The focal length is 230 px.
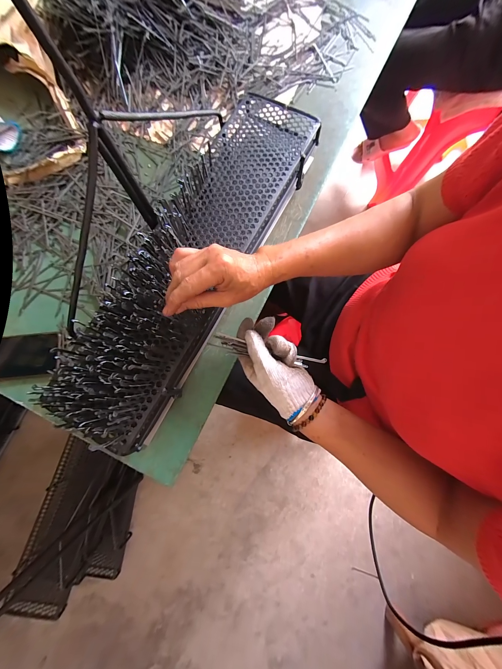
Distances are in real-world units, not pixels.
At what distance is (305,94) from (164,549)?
1482 millimetres

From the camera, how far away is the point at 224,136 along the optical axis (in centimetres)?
39.8

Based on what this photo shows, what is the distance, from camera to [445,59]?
645 mm

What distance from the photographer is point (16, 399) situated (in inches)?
15.81

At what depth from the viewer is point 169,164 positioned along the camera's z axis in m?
0.485

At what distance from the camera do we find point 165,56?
0.519 m

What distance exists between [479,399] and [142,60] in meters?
0.848

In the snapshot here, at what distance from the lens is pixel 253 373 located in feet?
1.044

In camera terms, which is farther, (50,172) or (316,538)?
(316,538)

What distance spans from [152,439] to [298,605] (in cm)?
103.9

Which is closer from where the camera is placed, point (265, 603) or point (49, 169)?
point (49, 169)

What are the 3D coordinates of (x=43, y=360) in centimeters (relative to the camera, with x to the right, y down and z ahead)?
(-107.6, 13.6, 121.5)

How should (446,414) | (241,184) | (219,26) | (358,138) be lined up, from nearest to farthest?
(446,414)
(241,184)
(219,26)
(358,138)

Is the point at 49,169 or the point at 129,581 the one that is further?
the point at 129,581

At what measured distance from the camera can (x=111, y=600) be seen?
86.1cm

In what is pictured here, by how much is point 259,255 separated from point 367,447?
0.268 meters

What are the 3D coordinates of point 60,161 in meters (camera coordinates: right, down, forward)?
(-0.375, -0.340, 0.462)

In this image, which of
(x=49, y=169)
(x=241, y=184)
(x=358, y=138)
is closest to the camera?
(x=241, y=184)

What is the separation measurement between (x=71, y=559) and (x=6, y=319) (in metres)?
0.742

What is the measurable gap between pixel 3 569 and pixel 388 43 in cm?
206.6

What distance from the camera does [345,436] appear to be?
293 millimetres

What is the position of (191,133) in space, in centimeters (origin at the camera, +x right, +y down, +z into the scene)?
(-12.7, -42.6, 49.7)

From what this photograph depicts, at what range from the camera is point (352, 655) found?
89.2 centimetres
